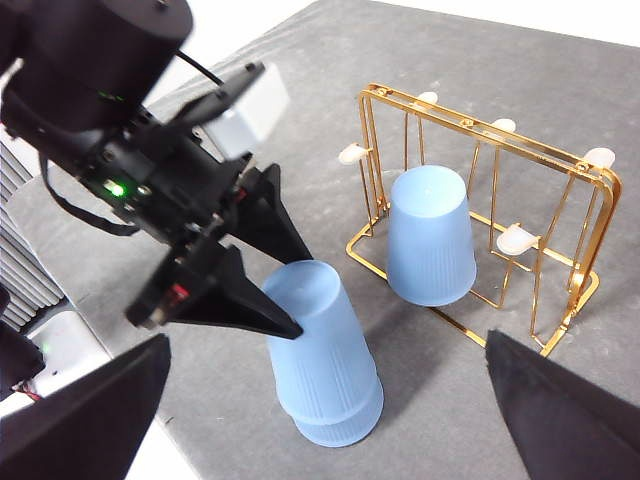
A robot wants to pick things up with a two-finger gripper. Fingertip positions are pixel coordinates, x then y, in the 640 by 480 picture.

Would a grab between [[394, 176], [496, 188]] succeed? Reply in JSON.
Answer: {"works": false, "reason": "slips"}

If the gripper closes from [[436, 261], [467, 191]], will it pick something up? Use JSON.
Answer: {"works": false, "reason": "blocked"}

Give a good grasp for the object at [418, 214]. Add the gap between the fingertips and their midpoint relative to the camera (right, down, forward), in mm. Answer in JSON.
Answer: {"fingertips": [[375, 229], [482, 222]], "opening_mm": 84, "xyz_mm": [80, -10, 363]}

